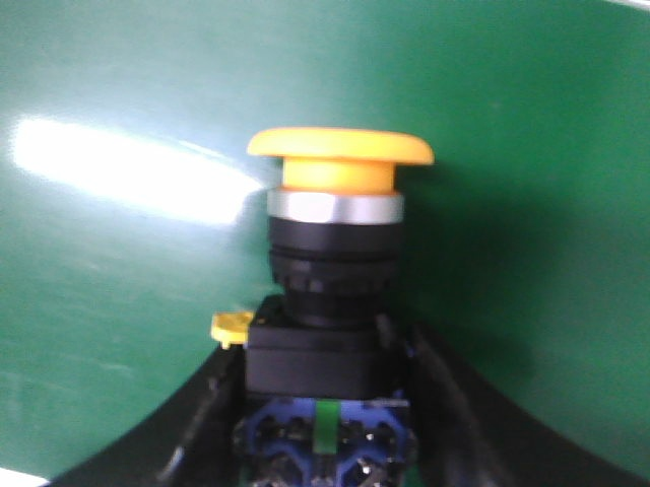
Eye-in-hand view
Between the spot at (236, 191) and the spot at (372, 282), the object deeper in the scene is the spot at (236, 191).
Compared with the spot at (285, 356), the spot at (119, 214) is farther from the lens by thirty-two millimetres.
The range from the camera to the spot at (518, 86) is one hundred twenty-seven millimetres.
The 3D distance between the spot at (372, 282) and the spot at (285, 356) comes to twenty-two millimetres.
